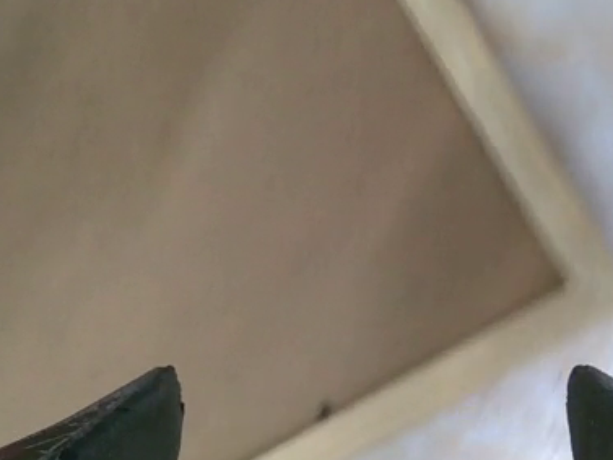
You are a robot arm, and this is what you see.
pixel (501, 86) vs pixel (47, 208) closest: Pixel (501, 86)
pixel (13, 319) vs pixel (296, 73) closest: Pixel (296, 73)
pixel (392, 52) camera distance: 9.6 inches
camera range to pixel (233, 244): 10.4 inches
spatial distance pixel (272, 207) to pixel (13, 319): 4.6 inches
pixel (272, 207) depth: 10.2 inches
